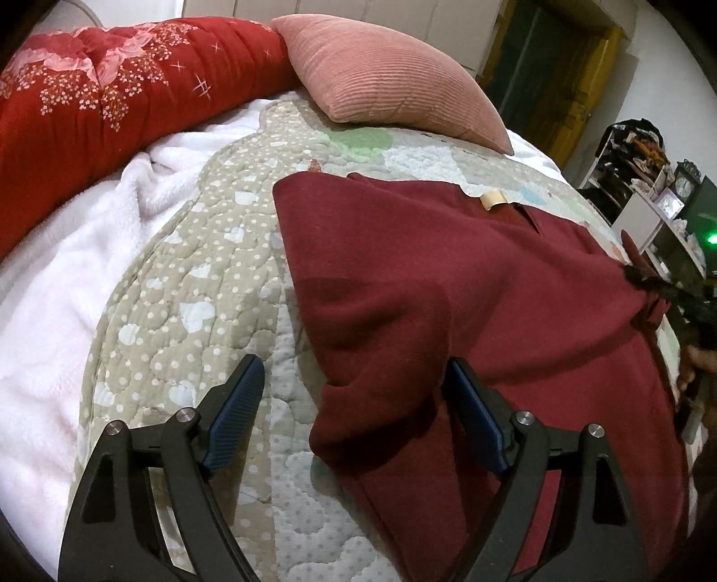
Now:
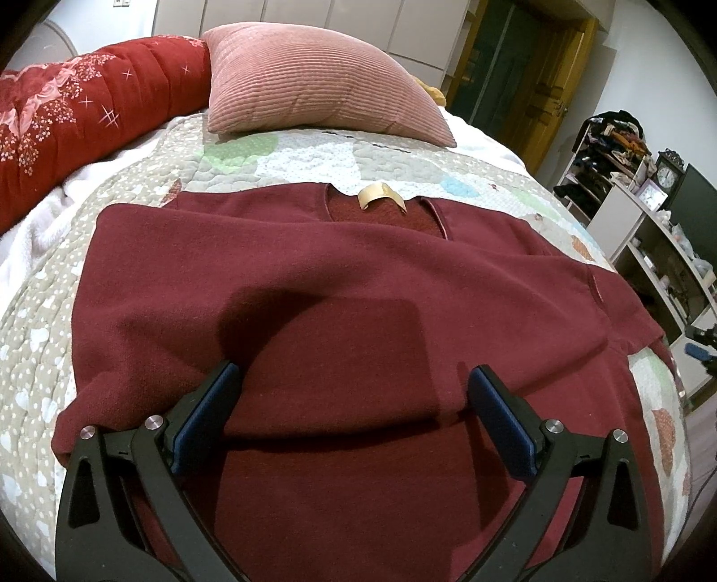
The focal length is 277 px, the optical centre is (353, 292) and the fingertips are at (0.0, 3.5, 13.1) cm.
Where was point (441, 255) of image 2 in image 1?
[554, 253]
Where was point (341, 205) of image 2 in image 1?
[469, 204]
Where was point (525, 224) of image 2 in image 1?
[586, 231]
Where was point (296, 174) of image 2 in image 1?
[419, 172]
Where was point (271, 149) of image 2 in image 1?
[389, 144]
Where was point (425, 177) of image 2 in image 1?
[508, 184]
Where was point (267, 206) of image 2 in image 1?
[423, 198]
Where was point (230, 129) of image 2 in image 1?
[349, 120]
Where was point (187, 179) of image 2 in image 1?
[323, 161]
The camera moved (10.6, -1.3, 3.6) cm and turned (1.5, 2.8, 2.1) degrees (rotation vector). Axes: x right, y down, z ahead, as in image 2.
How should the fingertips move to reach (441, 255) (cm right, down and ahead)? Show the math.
Same point in image 1: (554, 253)
Lens distortion: too large to triangulate
Estimated depth: about 16.1 cm
Right of the camera: about 5.3 cm
Down from the camera: about -2.2 cm
Offset = (right, down, depth) - fingertips = (5.3, -2.2, 16.1) - (0.0, 3.5, 13.1) = (5.3, -5.7, 3.0) cm
Is that point where the fingertips would close? no
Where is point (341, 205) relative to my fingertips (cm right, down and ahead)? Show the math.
Same point in image 1: (469, 204)
Lens distortion: too large to triangulate
Estimated depth: about 20.4 cm
Right of the camera: about -0.9 cm
Down from the camera: about -6.6 cm
Offset = (right, down, depth) - fingertips = (-0.9, -6.6, 20.4) - (0.0, 3.5, 13.1) = (-0.9, -10.1, 7.3) cm
Is that point where the fingertips would close? no
